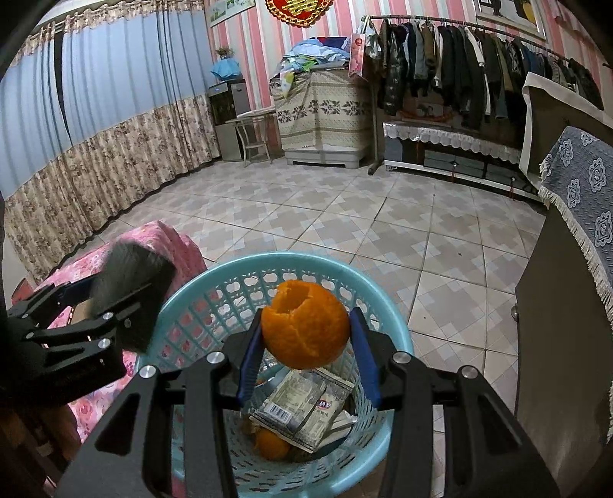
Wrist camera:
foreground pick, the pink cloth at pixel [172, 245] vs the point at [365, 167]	the pink cloth at pixel [172, 245]
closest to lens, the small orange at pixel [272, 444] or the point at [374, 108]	the small orange at pixel [272, 444]
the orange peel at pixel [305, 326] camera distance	9.6 centimetres
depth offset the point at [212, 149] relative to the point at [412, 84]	145.8 centimetres
